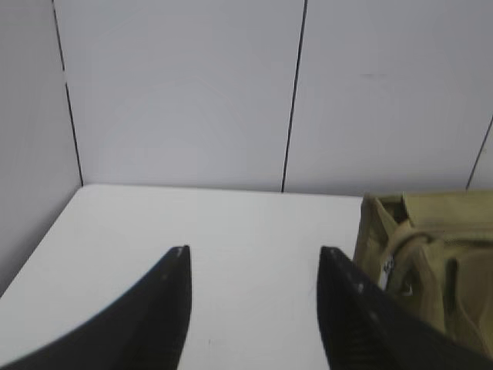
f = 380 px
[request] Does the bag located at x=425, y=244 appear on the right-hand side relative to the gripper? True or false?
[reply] true
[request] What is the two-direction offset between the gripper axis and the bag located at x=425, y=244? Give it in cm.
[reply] 14 centimeters to the right; 10 centimeters down
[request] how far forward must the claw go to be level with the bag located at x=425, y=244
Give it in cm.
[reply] 17 centimeters
